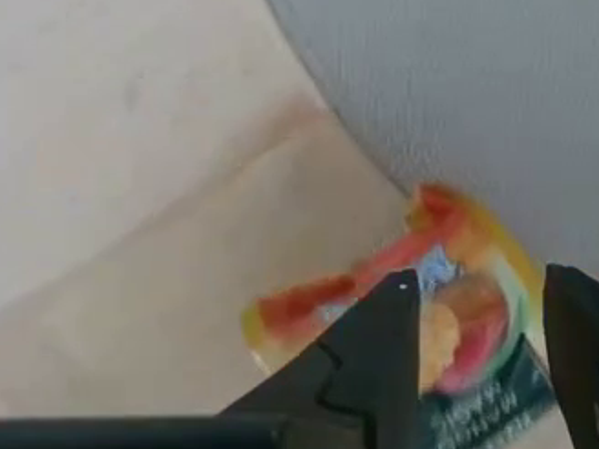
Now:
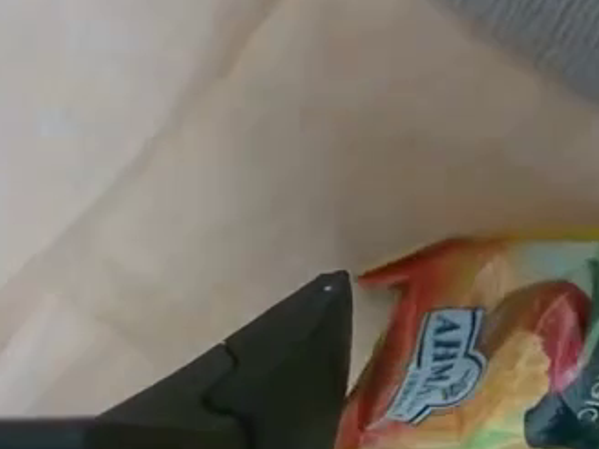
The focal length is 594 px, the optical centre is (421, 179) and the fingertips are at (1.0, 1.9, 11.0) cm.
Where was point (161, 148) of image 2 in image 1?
[136, 241]
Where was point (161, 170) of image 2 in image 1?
[125, 260]
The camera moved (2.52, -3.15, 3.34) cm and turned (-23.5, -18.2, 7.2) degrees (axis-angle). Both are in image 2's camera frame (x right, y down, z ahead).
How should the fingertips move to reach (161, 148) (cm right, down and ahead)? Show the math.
In image 1: (136, 241)
Lens distortion: small
With the camera's turn undone = (136, 241) rotated by (23.5, 18.2, -7.2) degrees = (334, 18)
Shift in x = 334 - 161 = 173 px
Pixels from centre = 334 - 421 = -87 px
Depth = (focal length * move right - pixels from centre * move ahead) / shift = (594 * 2.52 - (-87) * 3.34) / 173 = (1496.88 - (-290.58)) / 173 = 1787.46 / 173 = 10.3 cm
Right of the camera = (x - centre x) * depth / focal length = (161 - 421) * 10.3 / 594 = -4.5 cm
Down from the camera = (y - centre y) * depth / focal length = (148 - 179) * 10.3 / 594 = -0.5 cm
Offset = (right, down, depth) - fingertips = (-4.5, -0.5, 10.3) - (1.0, 1.9, 11.0) = (-5.5, -2.4, -0.7) cm
Between the fingers? no
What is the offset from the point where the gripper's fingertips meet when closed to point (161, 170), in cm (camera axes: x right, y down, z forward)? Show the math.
In image 1: (125, 260)
Lens distortion: small
With the camera's turn undone = (125, 260) rotated by (23.5, 18.2, -7.2) degrees = (329, 37)
Shift in x = 329 - 161 = 168 px
Pixels from centre = 329 - 421 = -92 px
Depth = (focal length * move right - pixels from centre * move ahead) / shift = (594 * 2.52 - (-92) * 3.34) / 168 = (1496.88 - (-307.28)) / 168 = 1804.16 / 168 = 10.7 cm
Right of the camera = (x - centre x) * depth / focal length = (161 - 421) * 10.7 / 594 = -4.7 cm
Down from the camera = (y - centre y) * depth / focal length = (170 - 179) * 10.7 / 594 = -0.2 cm
Offset = (right, down, depth) - fingertips = (-4.7, -0.2, 10.7) - (1.0, 1.9, 11.0) = (-5.7, -2.1, -0.3) cm
Between the fingers? no
